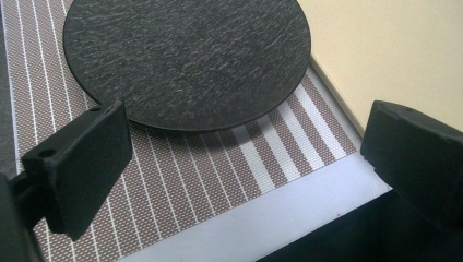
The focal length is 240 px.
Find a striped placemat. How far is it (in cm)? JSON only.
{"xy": [180, 186], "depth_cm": 16.3}
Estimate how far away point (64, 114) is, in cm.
17.4
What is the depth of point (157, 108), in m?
0.168
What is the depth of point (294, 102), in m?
0.205
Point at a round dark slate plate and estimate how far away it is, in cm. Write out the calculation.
Pixel: (187, 60)
Edge pixels: (69, 65), (307, 65)
Apparent size = 307 − 69 = 238 px
Physical size ≈ 18.3 cm
Distance = focal length × physical size ÷ apparent size = 240 × 18.3 ÷ 238 = 18.5 cm
